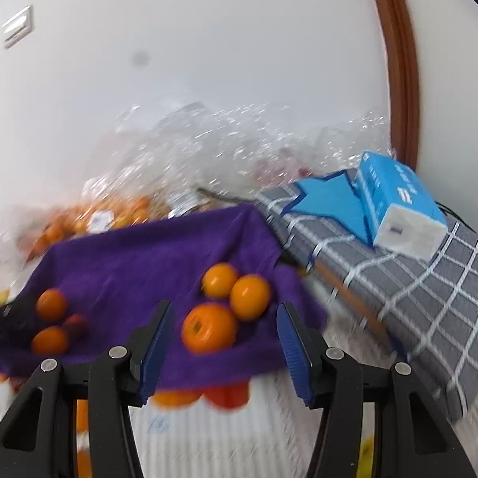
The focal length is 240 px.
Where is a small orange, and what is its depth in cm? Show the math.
Location: (250, 296)
Opposite edges: (231, 288), (267, 306)
Apparent size = sqrt((267 - 231)**2 + (306 - 288)**2) = 40 px
True size ~ 3.3 cm
Depth = focal length * true size / apparent size = 240 * 3.3 / 40 = 19.8 cm
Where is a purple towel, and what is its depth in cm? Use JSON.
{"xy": [113, 278], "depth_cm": 28.5}
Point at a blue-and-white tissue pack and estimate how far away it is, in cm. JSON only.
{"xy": [405, 219], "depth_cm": 19.3}
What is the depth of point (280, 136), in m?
0.39
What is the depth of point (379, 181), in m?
0.23
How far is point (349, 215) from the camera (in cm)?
26.7
